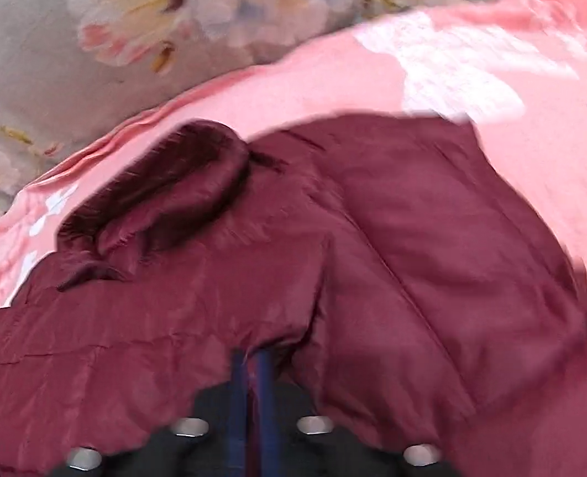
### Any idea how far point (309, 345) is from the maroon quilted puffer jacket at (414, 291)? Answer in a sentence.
It comes to 4.8 centimeters.

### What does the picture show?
A maroon quilted jacket lies on pink and white fabric, with a floral-patterned fabric behind it and dark gripper jaws at the bottom edge.

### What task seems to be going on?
The gripper seems to be handling or folding a piece of clothing.

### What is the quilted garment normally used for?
It is normally worn to keep a person warm in cold weather.

